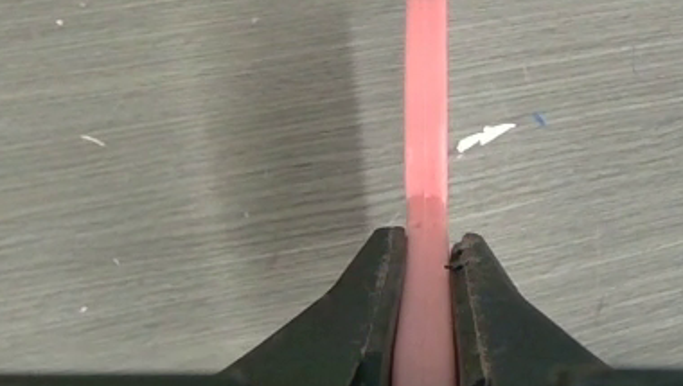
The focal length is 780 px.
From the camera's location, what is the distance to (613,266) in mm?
361

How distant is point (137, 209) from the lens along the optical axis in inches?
13.42

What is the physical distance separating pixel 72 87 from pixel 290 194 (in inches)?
3.94

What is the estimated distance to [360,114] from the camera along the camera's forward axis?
0.347m

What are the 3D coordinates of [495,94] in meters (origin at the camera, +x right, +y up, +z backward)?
(0.072, 0.046, -0.352)

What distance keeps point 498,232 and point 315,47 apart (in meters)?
0.118

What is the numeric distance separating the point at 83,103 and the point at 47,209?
0.151 feet

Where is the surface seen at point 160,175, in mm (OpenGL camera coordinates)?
(-75, 8, -341)

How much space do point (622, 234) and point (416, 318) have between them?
10.71 inches

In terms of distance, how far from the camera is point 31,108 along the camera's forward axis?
13.22 inches

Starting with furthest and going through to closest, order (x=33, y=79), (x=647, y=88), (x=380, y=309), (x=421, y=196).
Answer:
1. (x=647, y=88)
2. (x=33, y=79)
3. (x=421, y=196)
4. (x=380, y=309)

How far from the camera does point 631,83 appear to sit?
1.175 feet

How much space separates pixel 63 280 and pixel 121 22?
11.0 cm

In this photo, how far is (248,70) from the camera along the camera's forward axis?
13.49 inches

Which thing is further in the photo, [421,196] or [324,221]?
[324,221]

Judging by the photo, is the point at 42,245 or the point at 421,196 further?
the point at 42,245

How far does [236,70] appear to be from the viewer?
342 mm

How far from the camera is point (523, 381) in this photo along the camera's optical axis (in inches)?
3.06

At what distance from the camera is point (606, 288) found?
0.361 m

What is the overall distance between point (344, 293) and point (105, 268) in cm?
25.1

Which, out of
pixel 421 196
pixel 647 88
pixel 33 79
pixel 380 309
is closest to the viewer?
pixel 380 309

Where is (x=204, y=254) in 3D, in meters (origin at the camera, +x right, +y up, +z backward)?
(-0.057, -0.026, -0.344)

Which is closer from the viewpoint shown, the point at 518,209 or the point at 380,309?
the point at 380,309
